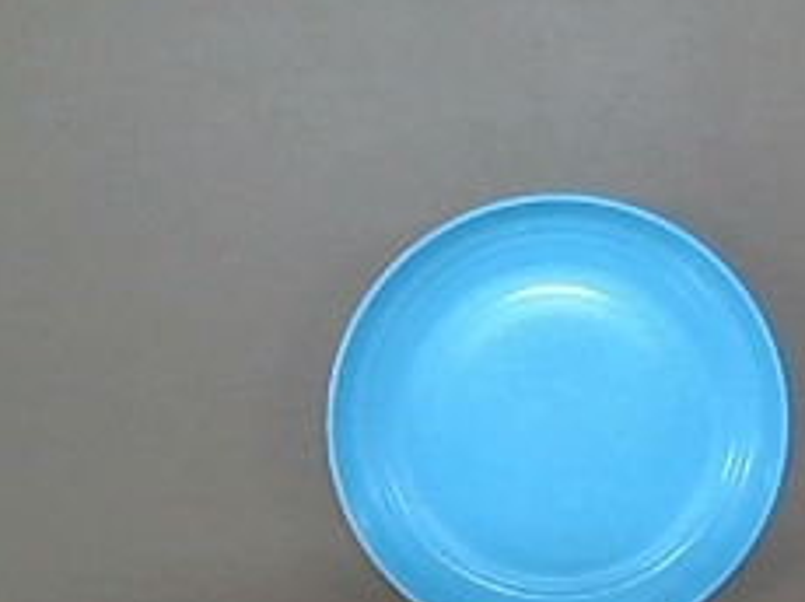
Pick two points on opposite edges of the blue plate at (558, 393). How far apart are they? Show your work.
Physical size ≈ 19.5 cm
Edges: (330, 425), (785, 425)
Size in the image = 785 − 330 = 455 px
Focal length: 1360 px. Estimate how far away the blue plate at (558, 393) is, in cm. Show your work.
Distance = focal length × physical size ÷ size in the image = 1360 × 19.5 ÷ 455 = 58.3 cm
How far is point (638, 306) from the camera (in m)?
0.594
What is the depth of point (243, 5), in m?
0.582
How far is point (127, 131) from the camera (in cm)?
58.5
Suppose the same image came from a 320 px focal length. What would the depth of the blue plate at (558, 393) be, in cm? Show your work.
Distance = focal length × physical size ÷ size in the image = 320 × 19.5 ÷ 455 = 13.7 cm
